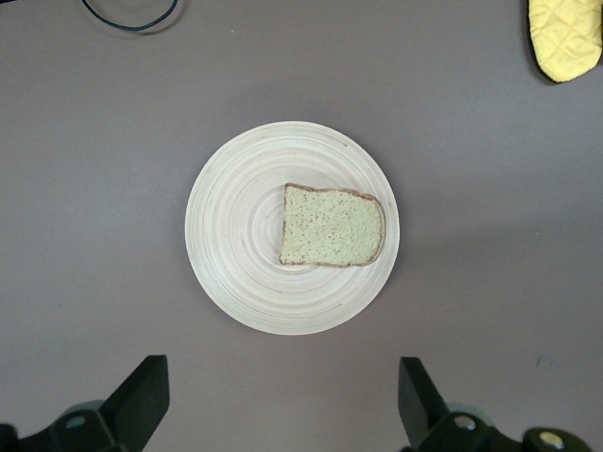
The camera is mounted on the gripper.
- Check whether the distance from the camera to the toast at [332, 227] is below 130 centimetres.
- Yes
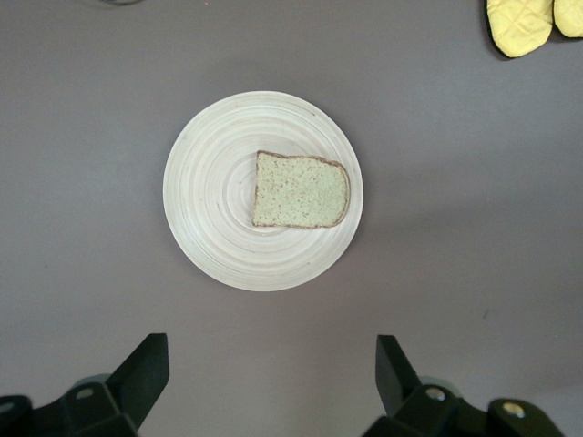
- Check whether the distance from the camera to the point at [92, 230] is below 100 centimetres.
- Yes
